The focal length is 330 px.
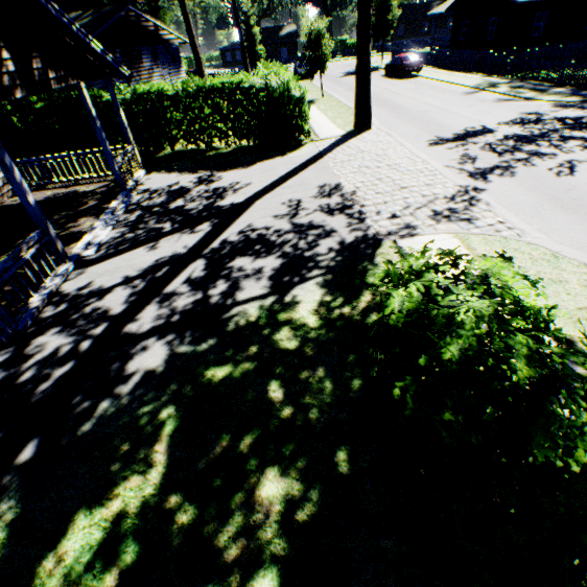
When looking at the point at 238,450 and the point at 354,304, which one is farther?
the point at 354,304

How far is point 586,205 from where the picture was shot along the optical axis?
824 cm

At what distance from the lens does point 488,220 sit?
813cm

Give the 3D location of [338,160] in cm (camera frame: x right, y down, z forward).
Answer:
(180, -528, 1312)

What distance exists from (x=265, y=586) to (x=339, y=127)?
18.0 metres

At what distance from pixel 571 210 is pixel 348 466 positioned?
8515 mm

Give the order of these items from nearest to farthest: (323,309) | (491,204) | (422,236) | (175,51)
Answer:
(323,309), (422,236), (491,204), (175,51)

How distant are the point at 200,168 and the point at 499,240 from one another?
1177cm

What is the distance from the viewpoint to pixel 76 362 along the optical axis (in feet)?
19.2

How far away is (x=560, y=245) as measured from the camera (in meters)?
7.00

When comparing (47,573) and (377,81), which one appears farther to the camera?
(377,81)

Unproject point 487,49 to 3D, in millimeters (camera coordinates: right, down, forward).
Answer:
(18347, -23097, 31027)

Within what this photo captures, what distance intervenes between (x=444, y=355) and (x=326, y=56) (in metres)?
27.0

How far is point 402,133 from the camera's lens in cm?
1528

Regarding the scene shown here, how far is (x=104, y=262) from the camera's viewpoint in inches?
338

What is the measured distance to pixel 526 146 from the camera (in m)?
12.1

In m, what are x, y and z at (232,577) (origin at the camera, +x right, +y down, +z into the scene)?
(-0.59, 2.77, 3.31)

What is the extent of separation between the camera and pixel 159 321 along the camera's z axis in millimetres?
6515

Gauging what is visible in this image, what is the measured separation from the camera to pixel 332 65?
4835 cm

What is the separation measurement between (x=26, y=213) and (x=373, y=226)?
11.8 meters

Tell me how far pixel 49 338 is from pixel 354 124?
15.6 m

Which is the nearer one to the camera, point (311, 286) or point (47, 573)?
point (47, 573)

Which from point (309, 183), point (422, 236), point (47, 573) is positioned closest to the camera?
point (47, 573)
